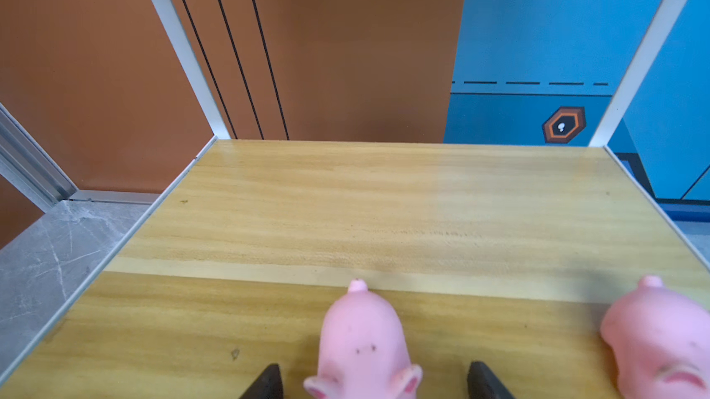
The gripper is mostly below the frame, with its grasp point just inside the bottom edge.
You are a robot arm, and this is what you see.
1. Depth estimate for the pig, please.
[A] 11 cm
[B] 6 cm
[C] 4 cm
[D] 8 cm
D
